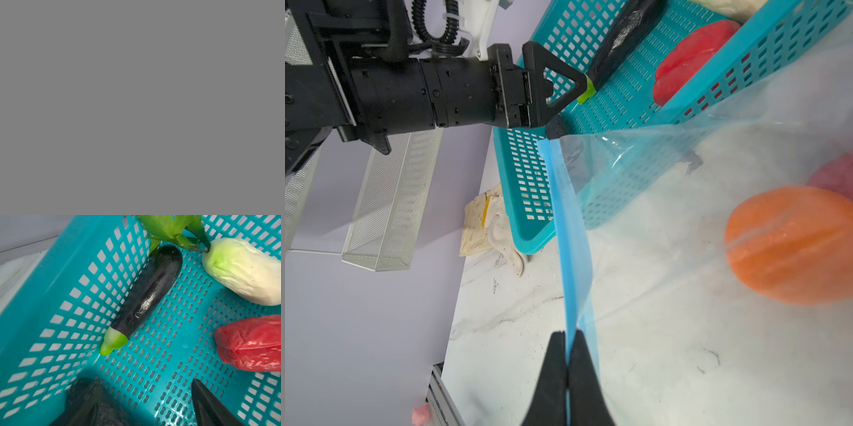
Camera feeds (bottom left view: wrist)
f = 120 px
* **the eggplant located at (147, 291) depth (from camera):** 13.9 centimeters
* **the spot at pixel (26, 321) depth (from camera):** 7.3 centimeters
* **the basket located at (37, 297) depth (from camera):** 7.2 centimeters
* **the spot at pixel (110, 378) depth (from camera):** 16.6 centimeters
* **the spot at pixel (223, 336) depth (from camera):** 13.7 centimeters
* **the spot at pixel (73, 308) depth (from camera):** 9.5 centimeters
